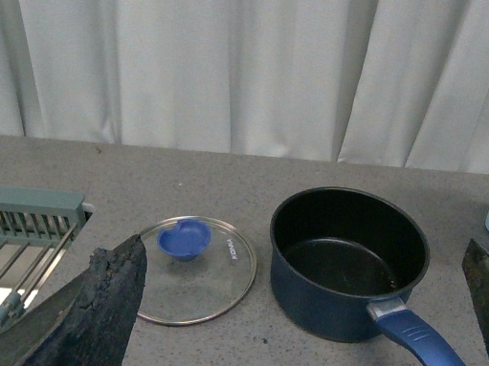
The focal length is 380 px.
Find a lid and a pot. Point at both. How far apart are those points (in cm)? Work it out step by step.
Lid: at (202, 264), depth: about 48.1 cm
Pot: at (350, 257), depth: about 50.1 cm
Gap in the image plane: about 19.1 cm
Depth gap = 50.1 - 48.1 = 2.0 cm
Distance = sqrt(gap in the image plane^2 + depth gap^2) = sqrt(19.1^2 + 2.0^2) = 19.2 cm
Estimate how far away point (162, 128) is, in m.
0.703
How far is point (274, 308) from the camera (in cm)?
43.3
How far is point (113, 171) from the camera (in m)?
0.648
